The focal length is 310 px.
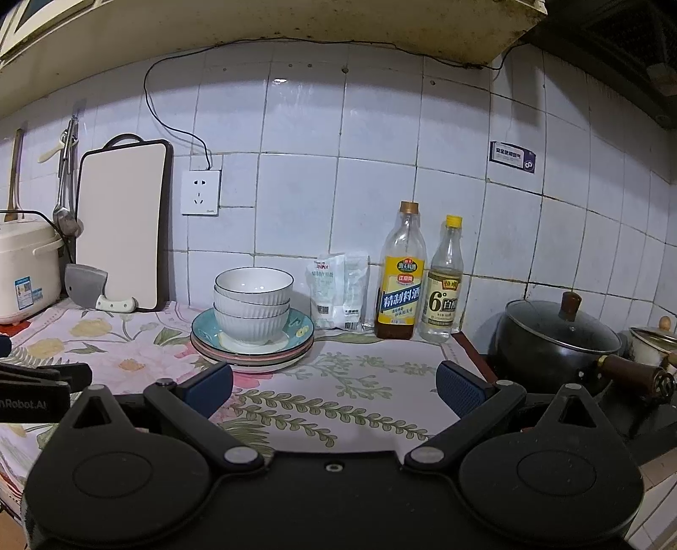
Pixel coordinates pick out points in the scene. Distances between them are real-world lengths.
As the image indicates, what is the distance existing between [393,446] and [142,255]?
0.593 metres

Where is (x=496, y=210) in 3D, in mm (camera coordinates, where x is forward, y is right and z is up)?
(582, 341, 178)

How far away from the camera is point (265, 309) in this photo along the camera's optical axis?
43.4 centimetres

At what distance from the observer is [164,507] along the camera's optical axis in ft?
0.127

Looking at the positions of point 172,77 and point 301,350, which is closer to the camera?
point 301,350

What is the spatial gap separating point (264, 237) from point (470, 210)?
42.4 centimetres

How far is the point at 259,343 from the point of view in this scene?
0.473m

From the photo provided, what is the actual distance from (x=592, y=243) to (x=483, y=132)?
0.405 metres

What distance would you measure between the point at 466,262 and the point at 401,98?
0.361 metres

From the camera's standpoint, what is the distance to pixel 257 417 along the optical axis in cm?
35.6

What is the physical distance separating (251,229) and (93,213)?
0.400 metres

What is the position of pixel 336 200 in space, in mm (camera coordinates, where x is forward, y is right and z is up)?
(590, 6, 182)

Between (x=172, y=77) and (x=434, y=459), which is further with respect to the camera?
(x=172, y=77)

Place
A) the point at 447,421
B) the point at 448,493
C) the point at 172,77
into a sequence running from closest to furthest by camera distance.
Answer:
the point at 448,493
the point at 447,421
the point at 172,77

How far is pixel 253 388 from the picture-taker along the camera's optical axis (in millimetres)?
411

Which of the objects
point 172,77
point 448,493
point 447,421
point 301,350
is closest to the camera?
point 448,493

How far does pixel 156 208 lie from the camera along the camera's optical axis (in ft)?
1.841

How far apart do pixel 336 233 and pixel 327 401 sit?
333 mm

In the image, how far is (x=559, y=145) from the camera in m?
0.522

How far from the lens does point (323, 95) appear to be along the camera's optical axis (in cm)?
52.4

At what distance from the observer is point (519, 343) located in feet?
1.496

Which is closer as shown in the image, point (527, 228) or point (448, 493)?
point (448, 493)

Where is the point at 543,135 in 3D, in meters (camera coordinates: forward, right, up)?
(0.519, 0.466, 0.355)
